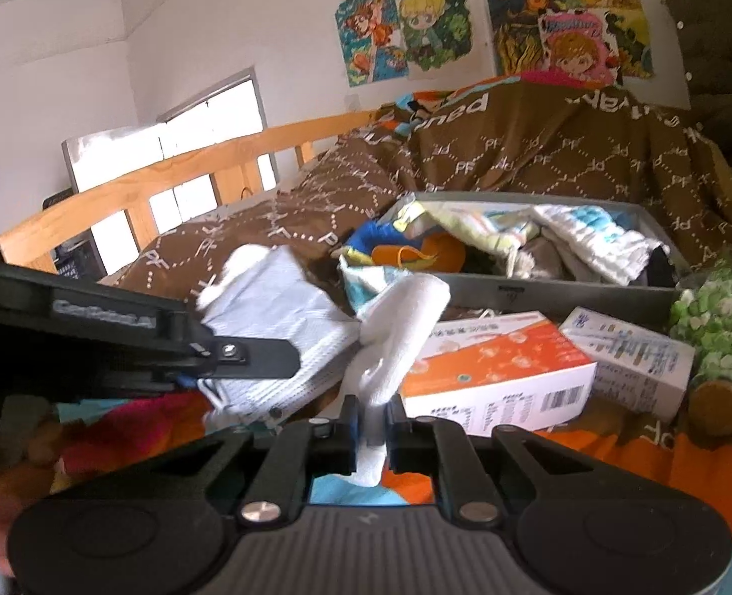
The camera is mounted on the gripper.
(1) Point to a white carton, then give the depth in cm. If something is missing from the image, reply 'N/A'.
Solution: (632,362), 20 cm
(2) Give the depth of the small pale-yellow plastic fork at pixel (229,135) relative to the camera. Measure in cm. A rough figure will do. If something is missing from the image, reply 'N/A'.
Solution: N/A
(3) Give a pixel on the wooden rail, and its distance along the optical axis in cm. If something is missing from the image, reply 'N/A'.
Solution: (165,166), 52 cm
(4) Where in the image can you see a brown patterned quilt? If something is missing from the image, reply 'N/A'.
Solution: (566,157)
